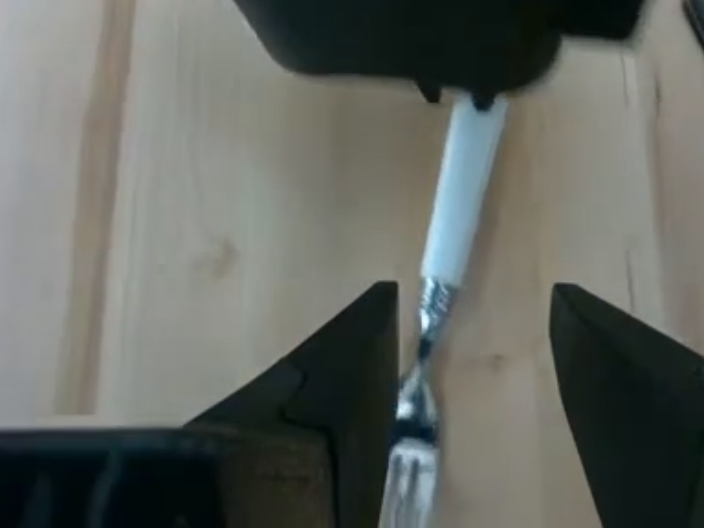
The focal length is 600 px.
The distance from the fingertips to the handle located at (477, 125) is 10 cm.
